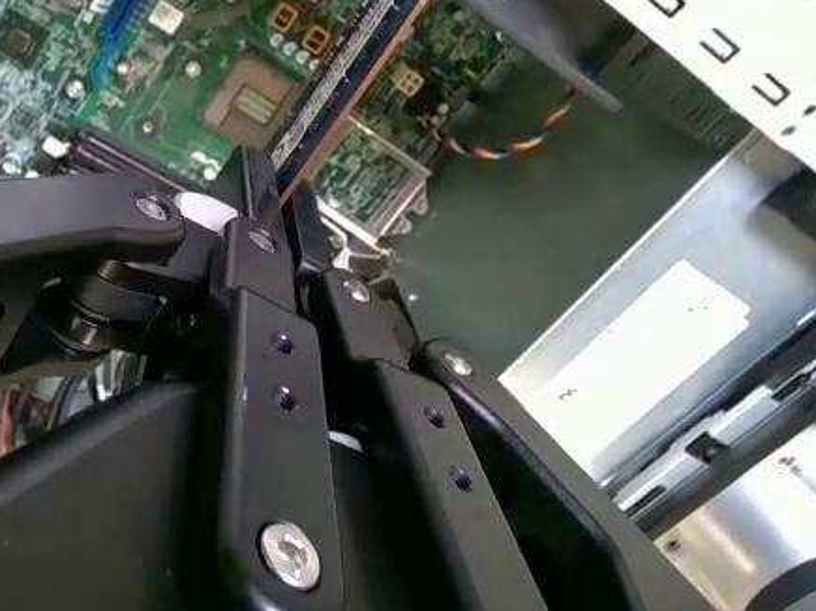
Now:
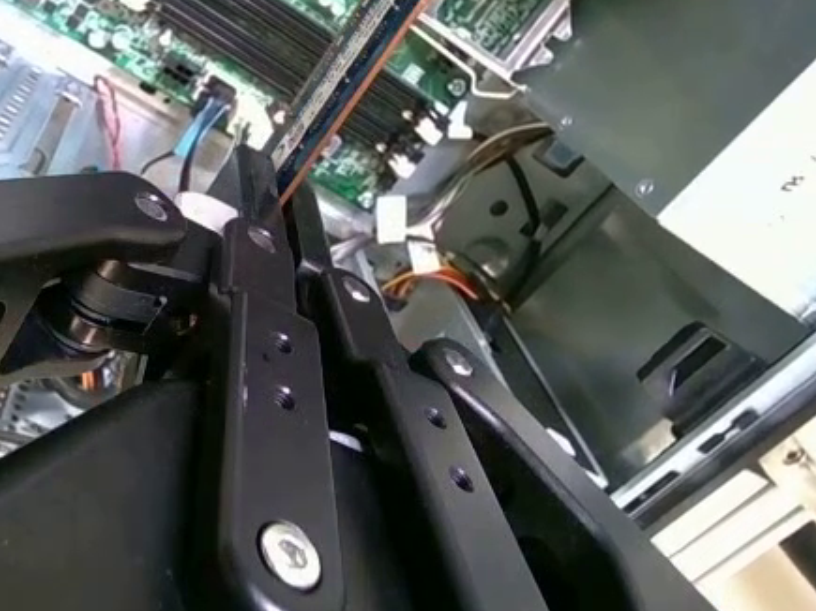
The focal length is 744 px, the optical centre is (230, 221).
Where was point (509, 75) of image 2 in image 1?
[375, 241]
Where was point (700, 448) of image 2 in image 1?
hidden
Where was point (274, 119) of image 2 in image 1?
hidden
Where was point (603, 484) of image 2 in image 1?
out of view
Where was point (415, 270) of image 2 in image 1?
hidden
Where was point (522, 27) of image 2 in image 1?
[389, 195]
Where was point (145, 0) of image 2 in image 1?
hidden
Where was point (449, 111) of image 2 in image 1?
hidden
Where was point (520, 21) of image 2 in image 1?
[389, 187]
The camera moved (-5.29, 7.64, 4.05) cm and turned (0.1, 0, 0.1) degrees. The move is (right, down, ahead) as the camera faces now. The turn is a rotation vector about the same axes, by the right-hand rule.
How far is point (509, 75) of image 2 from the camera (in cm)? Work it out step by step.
Same point in image 1: (375, 241)
Lens distortion: small
With the camera's turn undone = (375, 241) rotated by (-0.1, 0, -0.1) degrees = (375, 242)
Disparity in y = 242 - 75 = 167 px
Pixels from centre = 242 - 221 = 21 px
Depth = (focal length * move down - pixels from centre * move ahead) / disparity = (744 * 7.64 - 21 * 4.05) / 167 = (5684.16 - 85.05) / 167 = 5599.11 / 167 = 33.5 cm
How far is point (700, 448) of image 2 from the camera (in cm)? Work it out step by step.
Same point in image 1: hidden, so can't triangulate
Estimated depth: about 27.7 cm
